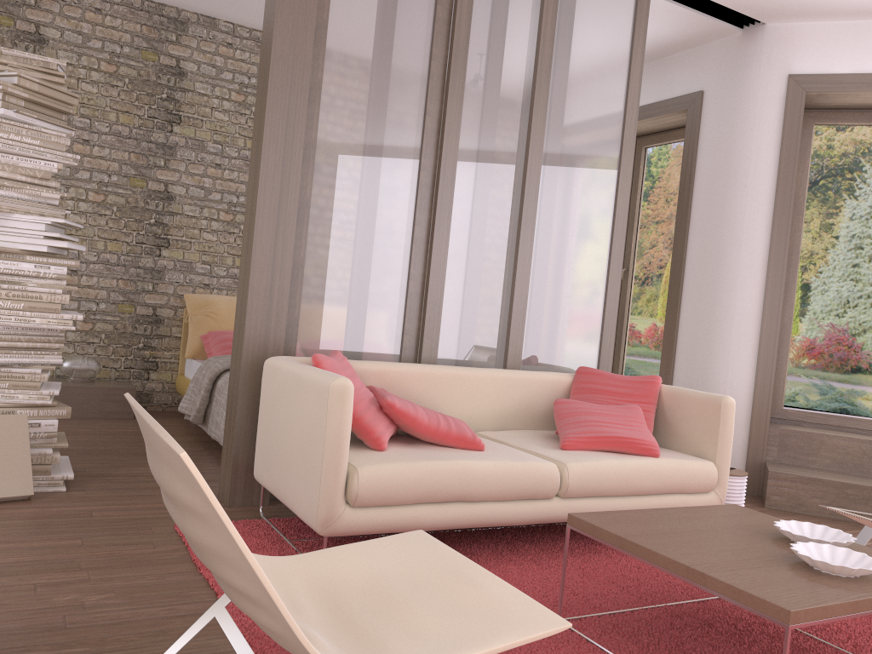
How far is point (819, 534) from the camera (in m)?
2.478
